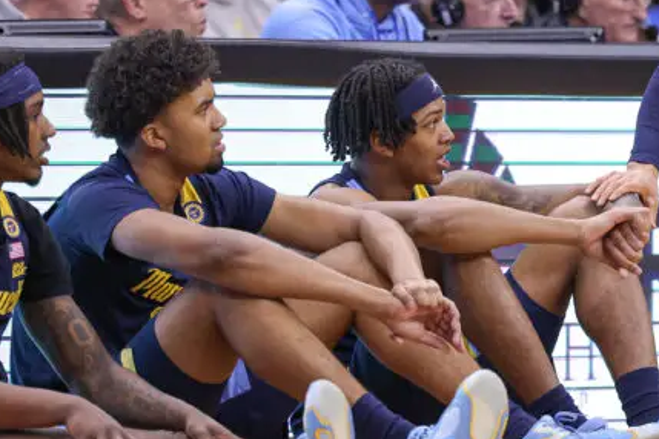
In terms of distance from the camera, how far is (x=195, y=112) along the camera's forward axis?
35.4ft

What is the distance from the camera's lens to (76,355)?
10286mm

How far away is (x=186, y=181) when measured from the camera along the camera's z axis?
1103 cm

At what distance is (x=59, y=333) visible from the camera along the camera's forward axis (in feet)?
33.9

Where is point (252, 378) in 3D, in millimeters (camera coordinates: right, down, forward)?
(-190, 393, 11090)

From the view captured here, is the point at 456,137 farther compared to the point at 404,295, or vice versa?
the point at 456,137

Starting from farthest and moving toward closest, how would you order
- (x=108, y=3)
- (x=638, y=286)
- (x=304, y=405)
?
(x=108, y=3) → (x=638, y=286) → (x=304, y=405)

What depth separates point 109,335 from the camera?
11.0 metres

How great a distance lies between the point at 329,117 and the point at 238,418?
3.11 feet

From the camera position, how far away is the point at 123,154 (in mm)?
10940

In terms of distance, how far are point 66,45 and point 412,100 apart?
999 mm

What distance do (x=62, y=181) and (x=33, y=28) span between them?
1.40 feet

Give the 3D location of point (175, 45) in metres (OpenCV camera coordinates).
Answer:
(-0.37, -0.42, 10.88)

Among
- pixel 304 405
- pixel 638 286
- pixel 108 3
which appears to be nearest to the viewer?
pixel 304 405

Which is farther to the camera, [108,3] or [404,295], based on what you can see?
[108,3]

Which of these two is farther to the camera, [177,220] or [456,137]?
[456,137]

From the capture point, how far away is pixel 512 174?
1262 centimetres

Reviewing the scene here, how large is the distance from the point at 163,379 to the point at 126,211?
1.33ft

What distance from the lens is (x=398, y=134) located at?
37.3 feet

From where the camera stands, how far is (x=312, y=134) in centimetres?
1227

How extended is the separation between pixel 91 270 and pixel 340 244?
0.61 metres

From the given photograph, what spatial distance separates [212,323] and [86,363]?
1.05 feet

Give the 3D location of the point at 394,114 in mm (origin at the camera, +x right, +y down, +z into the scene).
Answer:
(164, -267, 11364)
